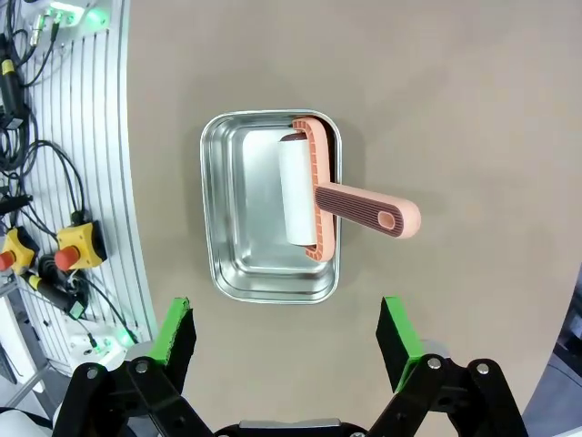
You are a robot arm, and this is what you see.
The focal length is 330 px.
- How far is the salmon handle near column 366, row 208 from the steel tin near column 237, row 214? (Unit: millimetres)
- 175 mm
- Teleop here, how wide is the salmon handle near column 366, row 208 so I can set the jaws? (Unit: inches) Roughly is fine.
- 1 in
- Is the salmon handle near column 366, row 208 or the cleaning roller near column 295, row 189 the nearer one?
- the salmon handle
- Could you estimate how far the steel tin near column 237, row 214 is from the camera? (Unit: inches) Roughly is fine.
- 14 in
